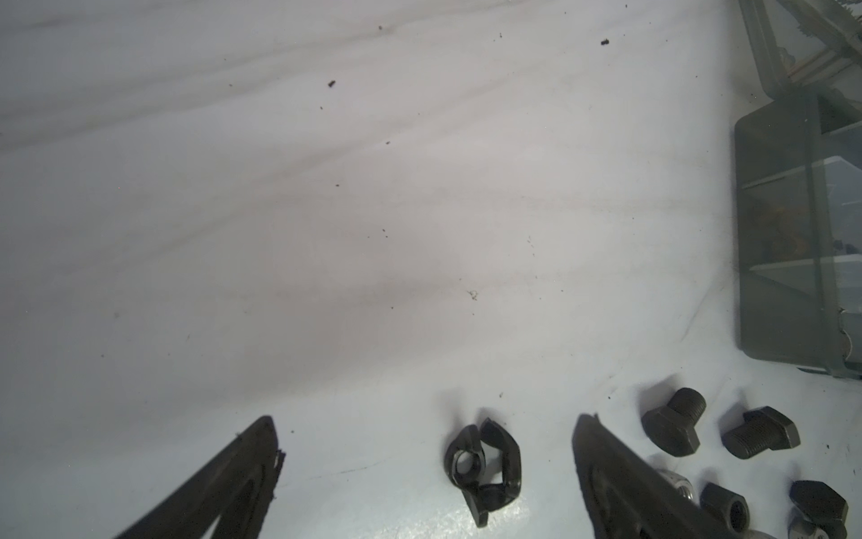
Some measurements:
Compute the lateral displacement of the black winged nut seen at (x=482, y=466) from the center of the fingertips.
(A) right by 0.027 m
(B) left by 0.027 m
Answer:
(A)
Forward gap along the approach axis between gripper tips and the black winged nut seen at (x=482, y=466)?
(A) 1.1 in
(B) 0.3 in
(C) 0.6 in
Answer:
(A)
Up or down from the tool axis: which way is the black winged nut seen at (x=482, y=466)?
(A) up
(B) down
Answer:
(B)
